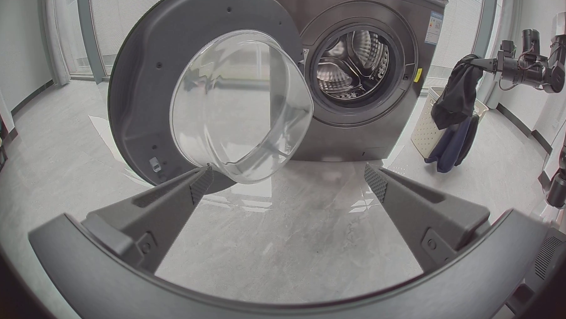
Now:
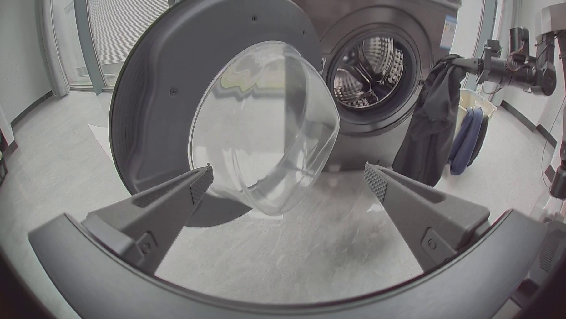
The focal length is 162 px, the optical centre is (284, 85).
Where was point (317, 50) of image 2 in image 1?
[297, 41]
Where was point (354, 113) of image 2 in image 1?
[338, 104]
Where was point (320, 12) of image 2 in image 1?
[303, 5]
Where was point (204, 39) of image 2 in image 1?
[186, 26]
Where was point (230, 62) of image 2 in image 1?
[208, 45]
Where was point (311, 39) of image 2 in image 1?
[289, 30]
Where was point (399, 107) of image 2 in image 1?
[382, 100]
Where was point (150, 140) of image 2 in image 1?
[140, 104]
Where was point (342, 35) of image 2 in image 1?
[324, 28]
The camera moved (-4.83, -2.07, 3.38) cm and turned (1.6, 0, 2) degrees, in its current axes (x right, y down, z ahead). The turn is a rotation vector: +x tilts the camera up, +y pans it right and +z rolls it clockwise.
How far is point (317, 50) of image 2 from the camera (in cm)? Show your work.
Same point in image 1: (297, 41)
Lens distortion: small
Without the rotation = (297, 41) rotated by (-1.6, 0, -2) degrees = (295, 45)
Parallax in x = 295 - 317 = -22 px
Pixels from centre = 295 - 284 = 11 px
Depth = (focal length * move right - pixels from centre * move ahead) / parallax = (162 * (-4.83) - 11 * 3.38) / (-22) = (-782.46 - 37.18) / (-22) = -819.64 / (-22) = 37.3 cm
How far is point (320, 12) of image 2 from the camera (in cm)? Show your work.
Same point in image 1: (303, 5)
Lens distortion: too large to triangulate
Depth by eye: about 39.8 cm
